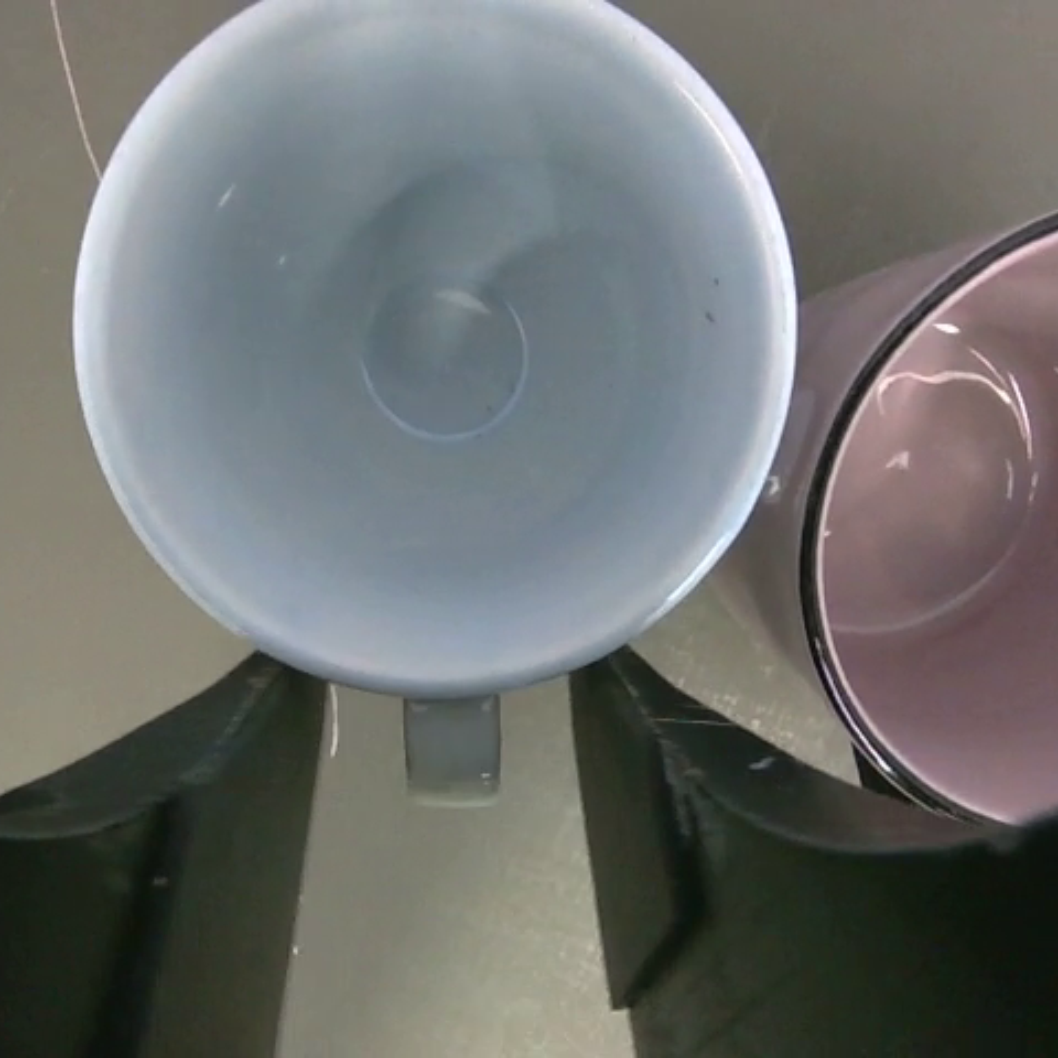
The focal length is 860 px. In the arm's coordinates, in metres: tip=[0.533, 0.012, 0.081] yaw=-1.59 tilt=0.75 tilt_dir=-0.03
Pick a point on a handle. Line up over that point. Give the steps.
Handle: at (450, 748)
Spot straight below the gripper: (444, 641)
Offset right in the image ≈ 0.001 m
Offset up in the image ≈ -0.008 m
Image right, in the arm's axes = (cos(yaw), sin(yaw)) = (cos(-1.59), sin(-1.59)) = (-0.019, -1.000)
Image up, in the arm's axes = (-sin(yaw), cos(yaw)) = (1.000, -0.019)
Move = offset right × image right + offset up × image up = 0.001 × (-0.019, -1.000) + (-0.008) × (1.000, -0.019) = (-0.008, -0.001) m
New position = tip + move = (0.533, 0.012) + (-0.008, -0.001) = (0.525, 0.011) m
Distance to move = √((-0.008)² + (-0.001)²) = 0.008 m
Already lined up (within 0.02 m)? 0.008 < 0.02, so yes
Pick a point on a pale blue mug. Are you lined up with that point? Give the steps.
Pale blue mug: at (428, 353)
Spot straight below the gripper: (444, 641)
Offset right in the image ≈ -0.002 m
Offset up in the image ≈ 0.049 m
Image right, in the arm's axes = (cos(yaw), sin(yaw)) = (cos(-1.59), sin(-1.59)) = (-0.019, -1.000)
Image up, in the arm's axes = (-sin(yaw), cos(yaw)) = (1.000, -0.019)
Move = offset right × image right + offset up × image up = -0.002 × (-0.019, -1.000) + 0.049 × (1.000, -0.019) = (0.049, 0.001) m
New position = tip + move = (0.533, 0.012) + (0.049, 0.001) = (0.582, 0.013) m
Distance to move = √(0.049² + 0.001²) = 0.049 m
Lined up (within 0.02 m)? 0.049 ≥ 0.02, so no
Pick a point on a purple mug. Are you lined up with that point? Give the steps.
Purple mug: at (959, 527)
Spot straight below the gripper: (444, 641)
Offset right in the image ≈ 0.119 m
Offset up in the image ≈ 0.014 m
Image right, in the arm's axes = (cos(yaw), sin(yaw)) = (cos(-1.59), sin(-1.59)) = (-0.019, -1.000)
Image up, in the arm's axes = (-sin(yaw), cos(yaw)) = (1.000, -0.019)
Move = offset right × image right + offset up × image up = 0.119 × (-0.019, -1.000) + 0.014 × (1.000, -0.019) = (0.012, -0.119) m
New position = tip + move = (0.533, 0.012) + (0.012, -0.119) = (0.545, -0.107) m
Distance to move = √(0.012² + (-0.119)²) = 0.120 m
Lined up (within 0.02 m)? 0.120 ≥ 0.02, so no
